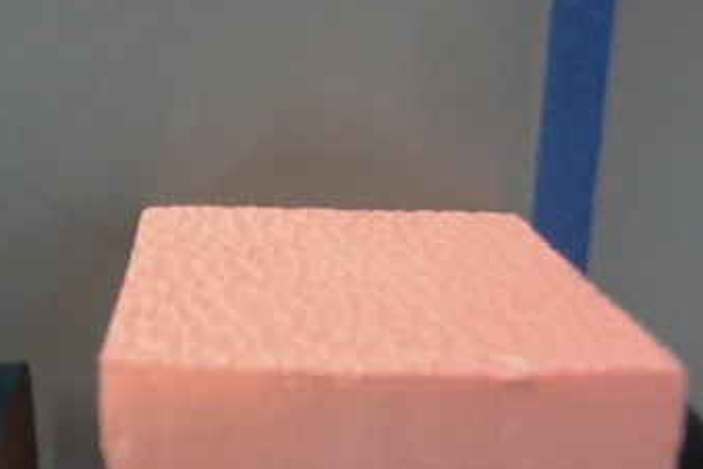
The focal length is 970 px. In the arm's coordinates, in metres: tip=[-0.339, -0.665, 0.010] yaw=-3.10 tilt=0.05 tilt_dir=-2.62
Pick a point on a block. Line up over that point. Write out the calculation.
Block: pixel (390, 430)
Going straight down, the gripper lands at: (310, 392)
Gap right in the picture ~ 0.003 m
Gap up in the picture ~ 0.022 m, ignoring height (the point only appears below the landing spot because of the viewpoint)
Picture right, in the arm's axes = (cos(yaw), sin(yaw)) = (cos(-3.10), sin(-3.10)) = (-0.999, -0.042)
Picture up, in the arm's axes = (-sin(yaw), cos(yaw)) = (0.042, -0.999)
Move = gap right * picture right + gap up * picture up = 0.003 * (-0.999, -0.042) + 0.022 * (0.042, -0.999) = (-0.002, -0.022) m
Target = tip + move = (-0.339, -0.665) + (-0.002, -0.022) = (-0.341, -0.687) m
Distance to move = sqrt((-0.002)**2 + (-0.022)**2) = 0.022 m
Lined up to begin with (within 0.02 m)? 0.022 >= 0.02, so no
